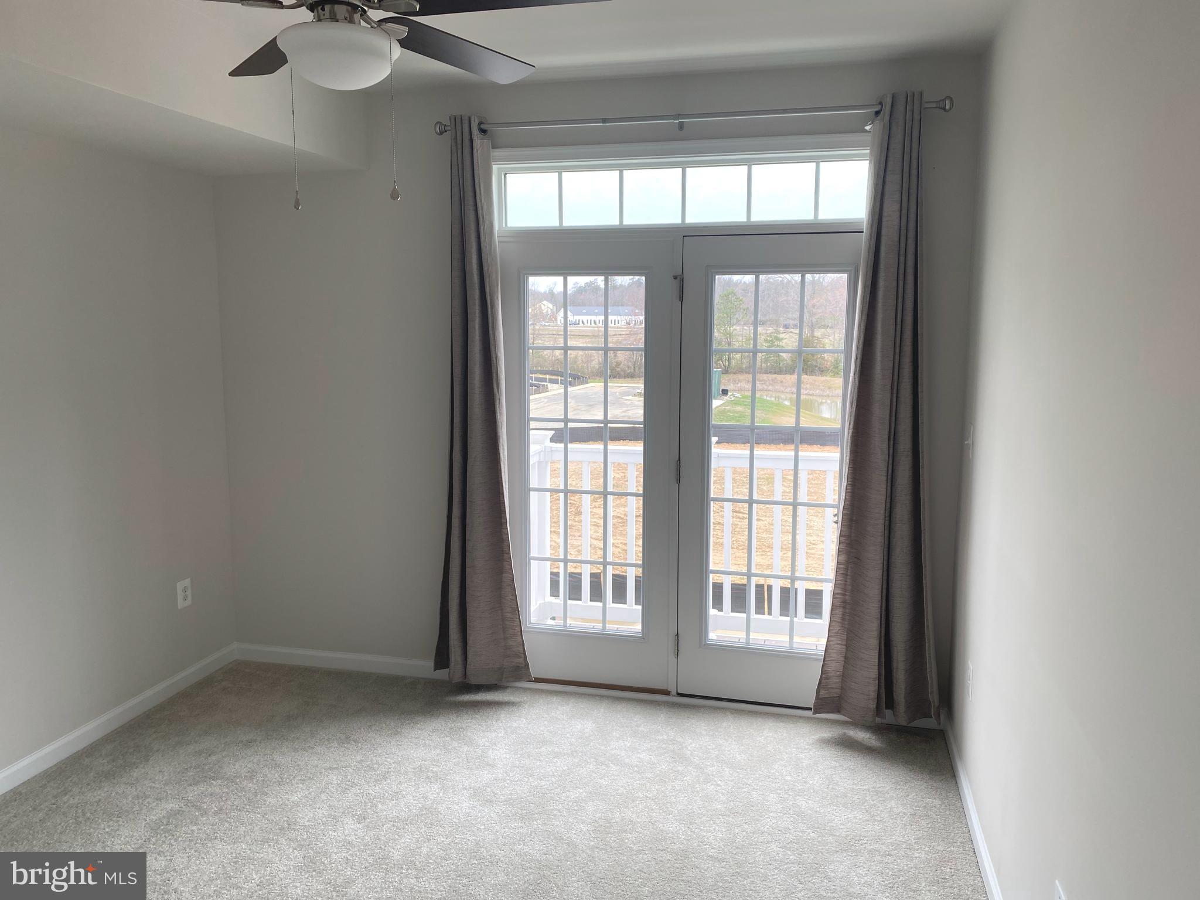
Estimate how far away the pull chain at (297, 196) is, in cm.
215.6
